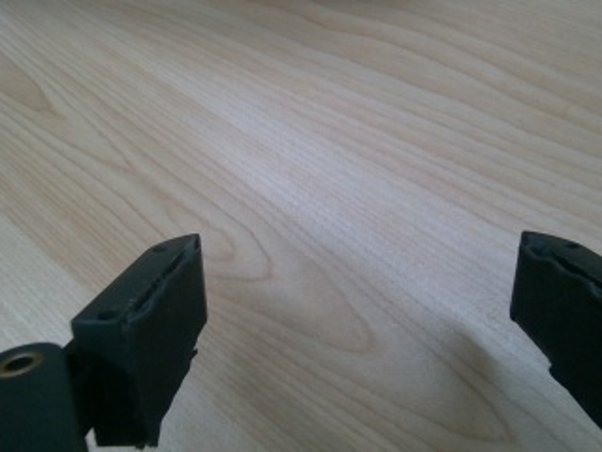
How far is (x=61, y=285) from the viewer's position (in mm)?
128

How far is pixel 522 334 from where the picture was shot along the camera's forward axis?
110 millimetres

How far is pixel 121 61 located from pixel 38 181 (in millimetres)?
67

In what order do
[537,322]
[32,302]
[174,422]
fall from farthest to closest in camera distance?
[32,302] > [174,422] > [537,322]

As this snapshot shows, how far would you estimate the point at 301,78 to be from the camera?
17.0cm

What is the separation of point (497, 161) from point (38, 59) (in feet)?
0.65

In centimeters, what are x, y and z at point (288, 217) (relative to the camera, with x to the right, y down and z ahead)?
(-0.4, -0.3, 13.5)

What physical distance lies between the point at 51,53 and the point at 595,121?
230 millimetres

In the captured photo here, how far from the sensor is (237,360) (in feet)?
0.37

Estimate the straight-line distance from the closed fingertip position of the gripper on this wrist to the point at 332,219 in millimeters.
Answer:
24

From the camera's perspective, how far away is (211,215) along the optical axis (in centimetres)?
13.7

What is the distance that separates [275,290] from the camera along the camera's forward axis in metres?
0.12

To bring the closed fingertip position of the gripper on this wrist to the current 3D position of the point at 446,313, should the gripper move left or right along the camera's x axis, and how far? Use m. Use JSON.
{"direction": "right", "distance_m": 0.027}

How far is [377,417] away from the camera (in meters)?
0.10

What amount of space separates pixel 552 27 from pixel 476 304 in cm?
14.2

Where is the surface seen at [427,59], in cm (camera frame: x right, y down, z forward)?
(5.4, -7.1, 17.1)

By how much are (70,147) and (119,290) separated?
0.364ft

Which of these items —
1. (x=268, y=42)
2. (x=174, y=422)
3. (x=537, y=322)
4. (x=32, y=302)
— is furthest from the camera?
(x=268, y=42)

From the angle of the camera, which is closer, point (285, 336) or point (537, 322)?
point (537, 322)

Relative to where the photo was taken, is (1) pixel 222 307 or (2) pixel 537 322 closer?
(2) pixel 537 322

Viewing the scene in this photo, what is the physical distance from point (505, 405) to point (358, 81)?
0.416 ft

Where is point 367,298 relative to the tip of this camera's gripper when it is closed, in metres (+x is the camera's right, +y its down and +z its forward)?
(0.005, 0.015, 0.007)

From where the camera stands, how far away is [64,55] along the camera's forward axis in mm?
187

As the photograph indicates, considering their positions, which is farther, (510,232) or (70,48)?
(70,48)

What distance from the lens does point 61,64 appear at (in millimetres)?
184

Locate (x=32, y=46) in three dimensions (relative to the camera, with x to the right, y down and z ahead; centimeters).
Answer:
(-12.2, -8.2, 19.2)

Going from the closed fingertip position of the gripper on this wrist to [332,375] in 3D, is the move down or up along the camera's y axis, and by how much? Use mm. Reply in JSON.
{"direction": "down", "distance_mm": 33}
